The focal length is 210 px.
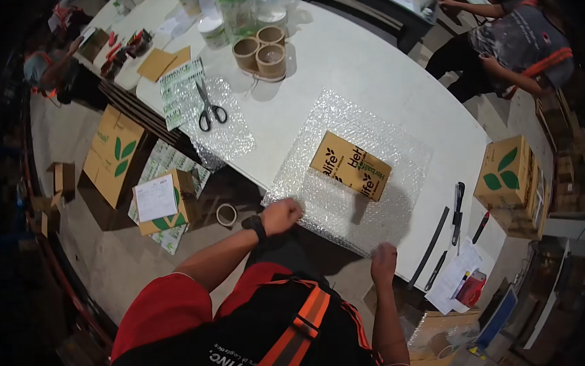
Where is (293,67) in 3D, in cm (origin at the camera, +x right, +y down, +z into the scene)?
(-0.1, -39.2, 63.1)

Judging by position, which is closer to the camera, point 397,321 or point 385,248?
point 397,321

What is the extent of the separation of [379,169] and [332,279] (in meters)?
1.01

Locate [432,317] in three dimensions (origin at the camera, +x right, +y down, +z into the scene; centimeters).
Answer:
(59.2, 56.7, 58.8)

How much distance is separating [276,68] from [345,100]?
0.24 m

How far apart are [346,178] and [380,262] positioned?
243mm

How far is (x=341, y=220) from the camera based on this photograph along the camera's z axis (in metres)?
0.59

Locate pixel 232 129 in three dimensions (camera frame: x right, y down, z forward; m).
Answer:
(-0.185, -0.166, 0.610)

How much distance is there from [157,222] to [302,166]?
2.007 ft

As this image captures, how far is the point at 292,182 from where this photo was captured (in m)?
0.59

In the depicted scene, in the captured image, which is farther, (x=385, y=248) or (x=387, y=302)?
(x=385, y=248)

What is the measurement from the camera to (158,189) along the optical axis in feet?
2.24

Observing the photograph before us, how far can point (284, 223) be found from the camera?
1.606 feet

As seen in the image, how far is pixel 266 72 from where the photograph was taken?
59.0 cm

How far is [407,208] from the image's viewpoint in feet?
1.95

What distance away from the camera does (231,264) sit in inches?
15.52

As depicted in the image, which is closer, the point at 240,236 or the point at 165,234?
the point at 240,236

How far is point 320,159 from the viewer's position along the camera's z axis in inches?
19.46

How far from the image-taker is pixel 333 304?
336 millimetres

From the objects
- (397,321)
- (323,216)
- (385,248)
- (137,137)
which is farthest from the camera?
(137,137)

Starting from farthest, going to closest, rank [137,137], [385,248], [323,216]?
1. [137,137]
2. [323,216]
3. [385,248]

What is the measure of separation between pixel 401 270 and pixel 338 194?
34.3 centimetres

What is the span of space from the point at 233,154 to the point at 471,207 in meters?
0.93
